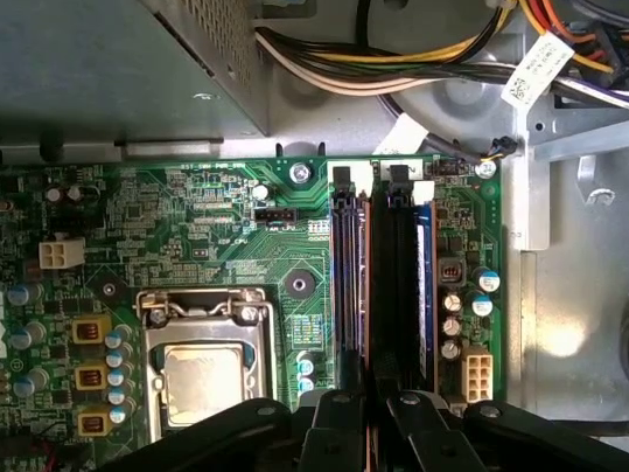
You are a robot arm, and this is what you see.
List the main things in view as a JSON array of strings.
["green circuit board", "processor in a metal frame", "memory sticks", "coloured wires", "white labels", "metal case", "black gripper"]
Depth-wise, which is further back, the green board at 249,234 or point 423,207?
green board at 249,234
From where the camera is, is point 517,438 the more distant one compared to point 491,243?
No
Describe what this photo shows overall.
The photo looks into a metal computer case with a green circuit board mounted inside. A processor sits in a metal frame, memory sticks stand in slots beside it, and bundles of coloured wires run along the top. A black gripper reaches in from the bottom edge near the memory slots.
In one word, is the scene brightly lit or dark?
Bright
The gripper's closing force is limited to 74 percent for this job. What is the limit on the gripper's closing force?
The closing force is limited to 74 percent.
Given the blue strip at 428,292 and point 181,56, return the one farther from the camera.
blue strip at 428,292
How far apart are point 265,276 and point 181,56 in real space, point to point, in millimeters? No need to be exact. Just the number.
112
